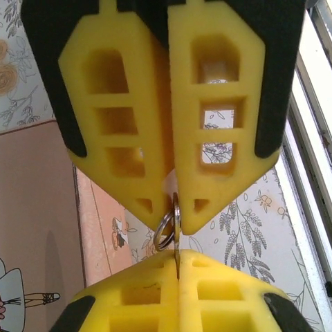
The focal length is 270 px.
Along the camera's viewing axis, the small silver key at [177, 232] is 8.0 cm out.
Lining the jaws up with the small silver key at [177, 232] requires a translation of 0.1 cm left and 1.9 cm up.
